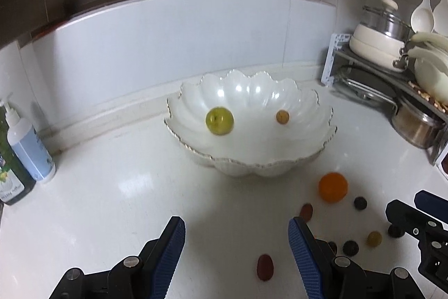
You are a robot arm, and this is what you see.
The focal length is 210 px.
If you're looking at the green fruit at [219, 121] in the image and want to look at the orange at [333, 188] next, which way do you shift your gaze, left or right?
Answer:
right
Laying a cloth over one half of the frame, right or left, which half leaves the orange at [333, 188] uncovered?
Answer:
left
